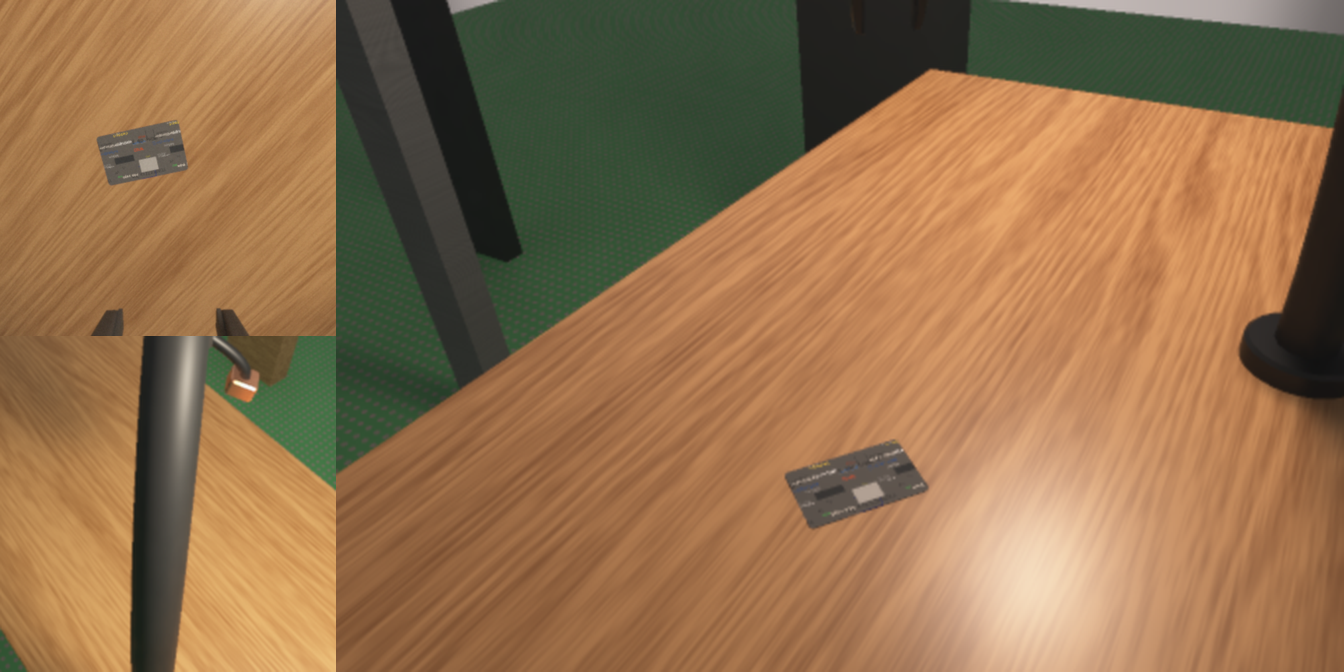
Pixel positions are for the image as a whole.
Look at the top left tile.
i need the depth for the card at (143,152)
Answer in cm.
I'd say 38 centimeters.
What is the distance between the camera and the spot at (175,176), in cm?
Looks like 39 centimeters.
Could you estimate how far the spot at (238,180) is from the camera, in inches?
Looks like 16 inches.
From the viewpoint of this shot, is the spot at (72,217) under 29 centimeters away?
no
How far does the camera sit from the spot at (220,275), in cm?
Its depth is about 43 centimeters.
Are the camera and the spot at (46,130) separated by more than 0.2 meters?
yes
